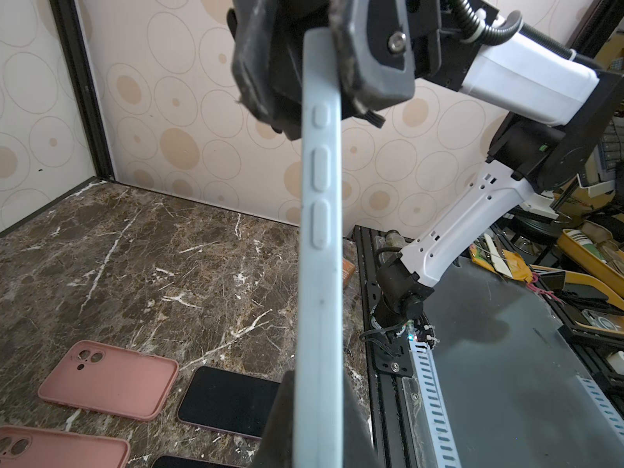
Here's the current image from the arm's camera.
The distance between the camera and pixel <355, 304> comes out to 55.6 centimeters.
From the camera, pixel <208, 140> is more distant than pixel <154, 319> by 24.4 centimeters.
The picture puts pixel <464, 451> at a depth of 38.9 centimeters.
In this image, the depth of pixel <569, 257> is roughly 118.0 centimeters.
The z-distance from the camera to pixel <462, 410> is 43.5 centimeters.
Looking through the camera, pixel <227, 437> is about 34.2 centimeters away.
